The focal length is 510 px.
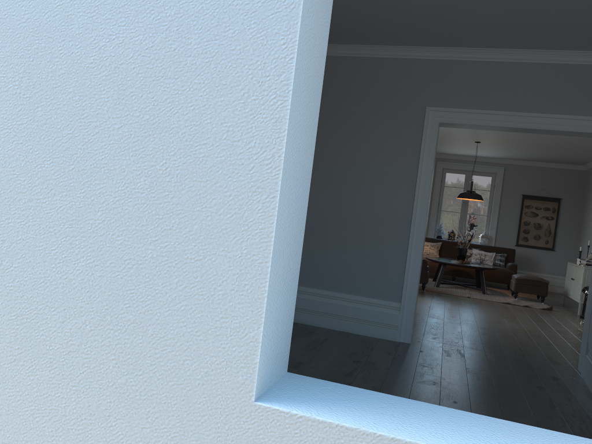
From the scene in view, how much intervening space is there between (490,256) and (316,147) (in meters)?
6.78

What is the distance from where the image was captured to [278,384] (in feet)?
3.41

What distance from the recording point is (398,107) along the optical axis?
15.9 ft

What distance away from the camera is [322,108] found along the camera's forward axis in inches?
199

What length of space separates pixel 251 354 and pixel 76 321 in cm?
39

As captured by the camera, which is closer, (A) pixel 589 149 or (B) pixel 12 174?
(B) pixel 12 174

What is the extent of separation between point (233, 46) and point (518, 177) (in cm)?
1143

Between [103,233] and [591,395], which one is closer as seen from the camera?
[103,233]

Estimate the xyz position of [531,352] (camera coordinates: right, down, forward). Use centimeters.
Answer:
(230, 131, 502)

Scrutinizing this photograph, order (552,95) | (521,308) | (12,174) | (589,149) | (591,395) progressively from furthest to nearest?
(589,149) > (521,308) > (552,95) > (591,395) > (12,174)

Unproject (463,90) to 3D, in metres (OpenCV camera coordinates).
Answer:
(1.53, -1.17, 4.69)

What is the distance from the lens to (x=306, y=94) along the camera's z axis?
101 centimetres

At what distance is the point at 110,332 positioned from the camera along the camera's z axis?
40.3 inches

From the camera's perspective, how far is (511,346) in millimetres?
5174

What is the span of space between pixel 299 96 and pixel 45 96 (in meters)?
0.55

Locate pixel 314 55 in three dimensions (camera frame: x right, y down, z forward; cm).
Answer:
(4, -33, 103)

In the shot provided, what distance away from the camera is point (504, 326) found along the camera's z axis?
625cm

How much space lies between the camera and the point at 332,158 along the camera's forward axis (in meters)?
5.03

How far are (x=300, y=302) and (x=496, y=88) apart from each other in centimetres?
269

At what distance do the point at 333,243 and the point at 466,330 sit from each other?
1.94 m

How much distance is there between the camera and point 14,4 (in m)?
1.11

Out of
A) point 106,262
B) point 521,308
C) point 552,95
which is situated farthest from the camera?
point 521,308

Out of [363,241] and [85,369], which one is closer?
[85,369]
